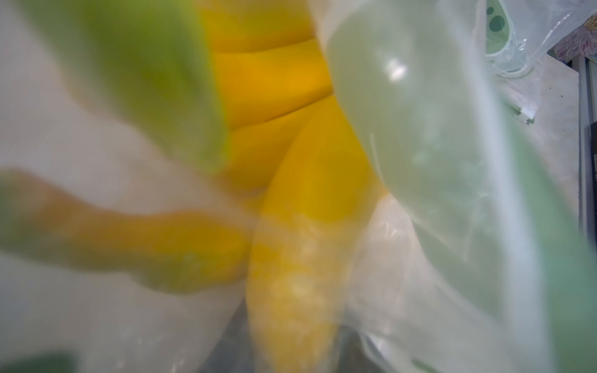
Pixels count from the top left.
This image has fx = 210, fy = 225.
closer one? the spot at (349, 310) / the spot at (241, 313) The spot at (241, 313), it seems.
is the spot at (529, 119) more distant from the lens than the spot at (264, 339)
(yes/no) yes
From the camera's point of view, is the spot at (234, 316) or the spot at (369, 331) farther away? The spot at (369, 331) sits farther back.
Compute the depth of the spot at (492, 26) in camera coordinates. Approximately 25.7cm.
